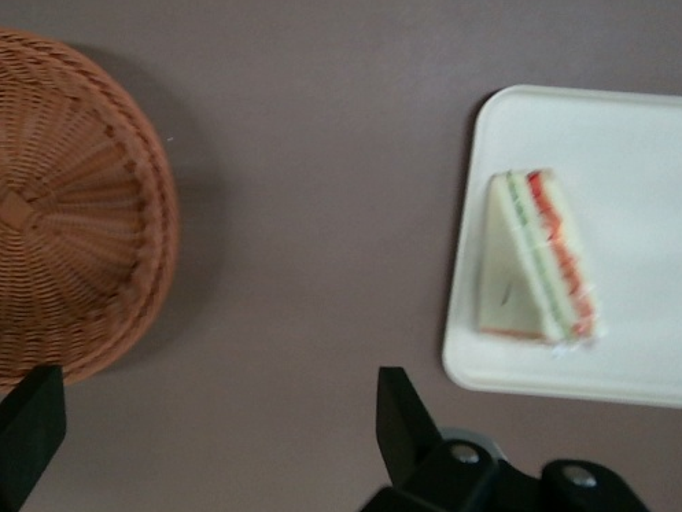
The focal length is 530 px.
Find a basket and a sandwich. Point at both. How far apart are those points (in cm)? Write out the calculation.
Basket: pixel (0, 203), depth ≈ 45.6 cm
Sandwich: pixel (537, 258), depth ≈ 41.9 cm
Difference in the image plane ≈ 44.4 cm
Depth difference = 45.6 - 41.9 = 3.7 cm
Straight-line distance = √(difference in the image plane² + depth difference²) = √(44.4² + 3.7²) = 44.6 cm
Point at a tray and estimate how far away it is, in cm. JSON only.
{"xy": [645, 142], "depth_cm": 44.0}
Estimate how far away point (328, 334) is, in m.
0.480
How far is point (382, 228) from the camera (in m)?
0.462
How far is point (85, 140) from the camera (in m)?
0.442
